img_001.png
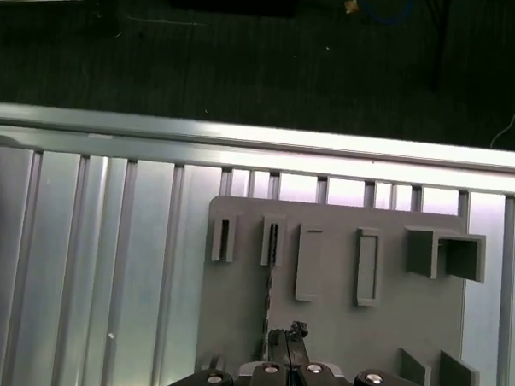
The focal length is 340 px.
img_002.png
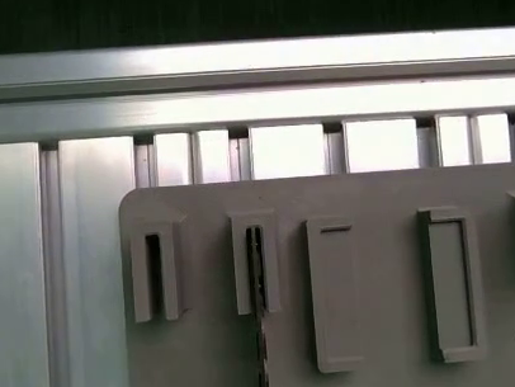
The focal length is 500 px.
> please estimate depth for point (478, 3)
Approximately 109.1 centimetres
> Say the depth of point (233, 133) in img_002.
Approximately 21.3 centimetres
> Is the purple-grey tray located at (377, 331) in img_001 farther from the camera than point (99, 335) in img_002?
Yes
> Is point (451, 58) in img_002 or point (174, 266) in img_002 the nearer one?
Point (174, 266) in img_002
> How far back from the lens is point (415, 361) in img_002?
Approximately 20.0 centimetres
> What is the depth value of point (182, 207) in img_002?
Approximately 20.0 centimetres
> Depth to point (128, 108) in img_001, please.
Approximately 110.2 centimetres
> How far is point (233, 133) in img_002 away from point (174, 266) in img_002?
Approximately 6.5 centimetres
